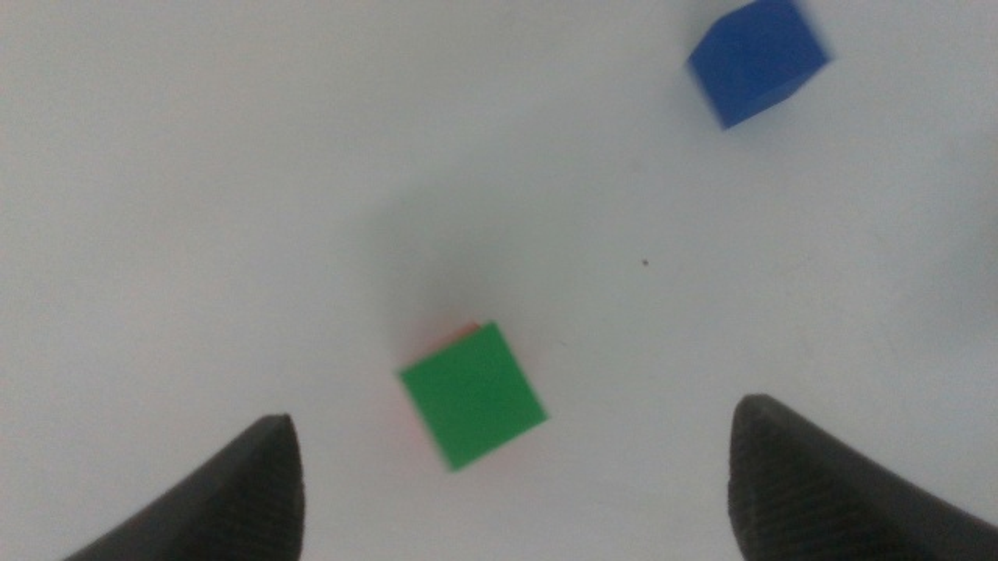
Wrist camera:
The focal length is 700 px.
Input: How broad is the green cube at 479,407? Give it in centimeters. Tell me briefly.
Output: Around 4.4 cm, I'd say.
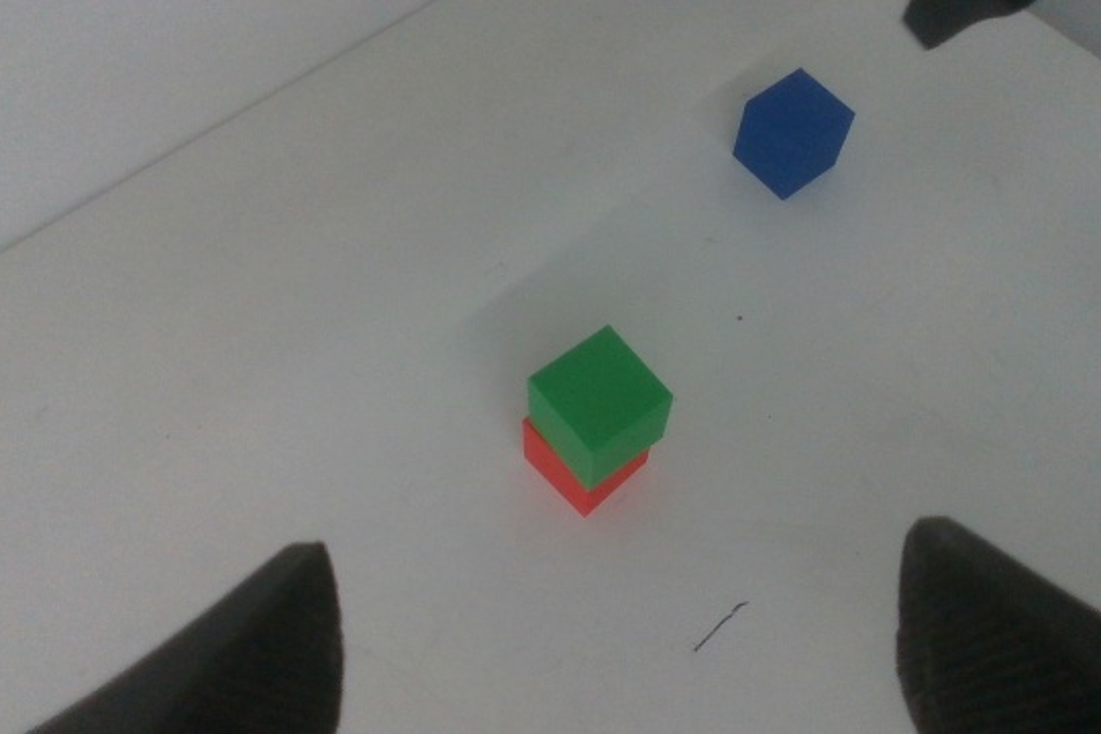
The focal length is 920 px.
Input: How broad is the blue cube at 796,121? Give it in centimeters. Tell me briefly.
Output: Around 6.9 cm, I'd say.
